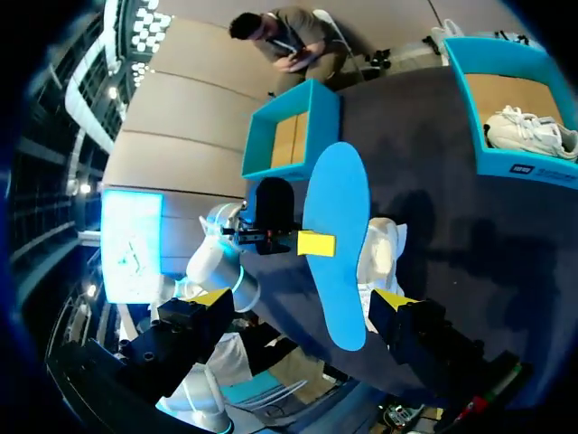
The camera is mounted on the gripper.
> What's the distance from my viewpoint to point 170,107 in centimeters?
145.8 cm
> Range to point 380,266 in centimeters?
41.7 cm
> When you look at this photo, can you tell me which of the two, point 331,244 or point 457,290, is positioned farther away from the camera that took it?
point 457,290
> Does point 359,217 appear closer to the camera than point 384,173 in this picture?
yes
